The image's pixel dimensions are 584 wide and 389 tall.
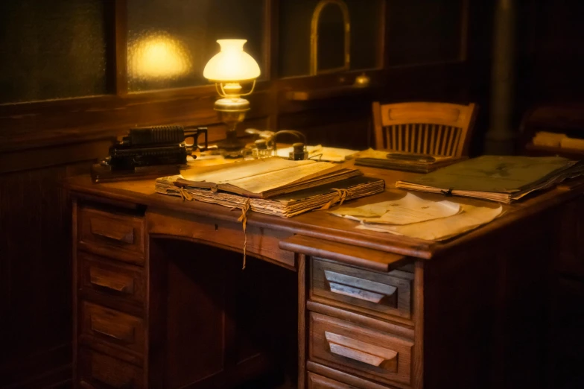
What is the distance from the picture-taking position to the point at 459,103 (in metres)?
5.40

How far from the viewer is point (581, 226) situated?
13.0 ft

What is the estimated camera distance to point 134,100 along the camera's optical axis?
3.00 meters

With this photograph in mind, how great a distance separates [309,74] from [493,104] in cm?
161

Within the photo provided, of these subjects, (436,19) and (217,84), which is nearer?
(217,84)

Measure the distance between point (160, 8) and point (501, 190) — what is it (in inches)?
62.8

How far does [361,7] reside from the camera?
4348 millimetres

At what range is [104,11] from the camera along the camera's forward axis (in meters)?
2.89

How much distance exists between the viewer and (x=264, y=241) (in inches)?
84.3

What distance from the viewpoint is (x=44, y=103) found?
8.85 feet

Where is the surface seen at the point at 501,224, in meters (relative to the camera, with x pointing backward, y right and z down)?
(-2.03, 0.54, 0.08)

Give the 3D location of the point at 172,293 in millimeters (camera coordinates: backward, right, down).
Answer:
(-2570, -390, 322)

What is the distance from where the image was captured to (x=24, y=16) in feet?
8.70

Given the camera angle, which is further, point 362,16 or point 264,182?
point 362,16

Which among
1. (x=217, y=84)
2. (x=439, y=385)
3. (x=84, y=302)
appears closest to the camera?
(x=439, y=385)

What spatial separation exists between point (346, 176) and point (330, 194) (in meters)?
0.18

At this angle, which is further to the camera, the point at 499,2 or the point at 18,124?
the point at 499,2

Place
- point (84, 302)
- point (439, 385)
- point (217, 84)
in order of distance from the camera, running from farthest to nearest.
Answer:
point (217, 84), point (84, 302), point (439, 385)

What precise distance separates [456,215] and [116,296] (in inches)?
45.0

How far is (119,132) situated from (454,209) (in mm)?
1395

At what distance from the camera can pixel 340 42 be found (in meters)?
4.22

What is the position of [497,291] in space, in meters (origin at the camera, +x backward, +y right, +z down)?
(-2.23, 0.58, 0.28)

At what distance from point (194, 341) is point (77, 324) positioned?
1.31 ft
